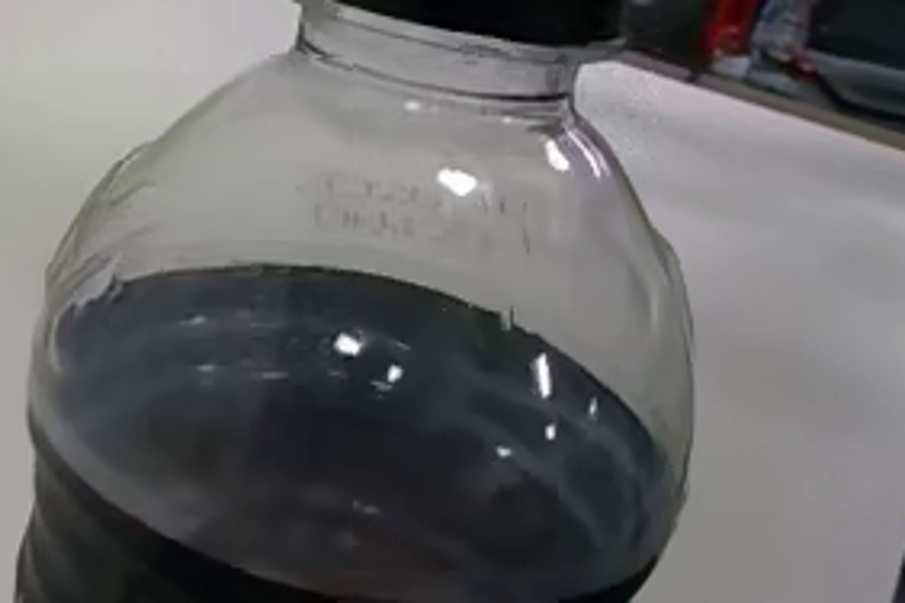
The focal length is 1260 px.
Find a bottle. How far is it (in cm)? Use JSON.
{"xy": [351, 457], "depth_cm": 10.7}
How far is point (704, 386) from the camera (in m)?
0.445
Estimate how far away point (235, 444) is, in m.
0.108
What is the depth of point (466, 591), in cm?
11.0
